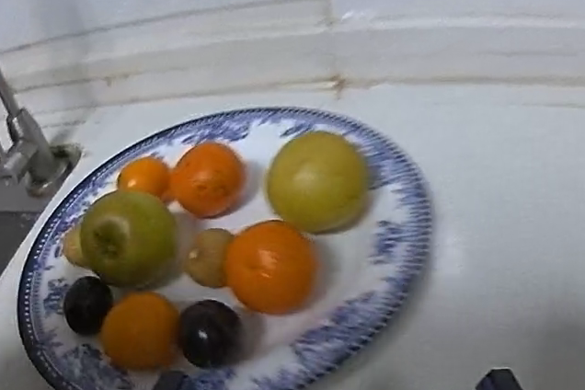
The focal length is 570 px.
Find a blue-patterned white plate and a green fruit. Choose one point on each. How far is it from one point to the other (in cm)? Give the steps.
Blue-patterned white plate: pixel (371, 264), depth ≈ 25.0 cm
Green fruit: pixel (319, 173), depth ≈ 25.4 cm
Offset in the image plane ≈ 4.6 cm
Depth offset = 25.4 - 25.0 = 0.4 cm
Total distance = √(offset in the image plane² + depth offset²) = √(4.6² + 0.4²) = 4.6 cm
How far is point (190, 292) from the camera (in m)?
0.261
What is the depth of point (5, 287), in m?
0.289
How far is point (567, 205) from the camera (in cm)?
27.2
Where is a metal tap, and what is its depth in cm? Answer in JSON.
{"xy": [28, 156], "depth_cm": 36.3}
